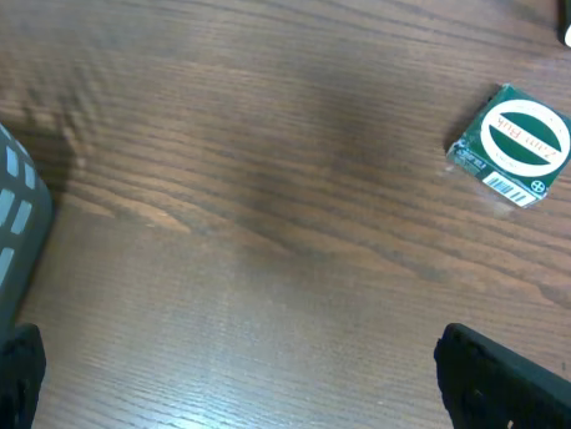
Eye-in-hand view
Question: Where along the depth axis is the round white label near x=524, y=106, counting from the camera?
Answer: Looks like 28.0 cm.

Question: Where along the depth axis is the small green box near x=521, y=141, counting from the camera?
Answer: Looks like 27.4 cm.

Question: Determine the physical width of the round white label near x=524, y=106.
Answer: It's about 5.7 cm across.

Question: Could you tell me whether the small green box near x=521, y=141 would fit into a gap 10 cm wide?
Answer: yes

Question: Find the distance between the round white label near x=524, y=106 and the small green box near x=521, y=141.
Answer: approx 2.7 cm

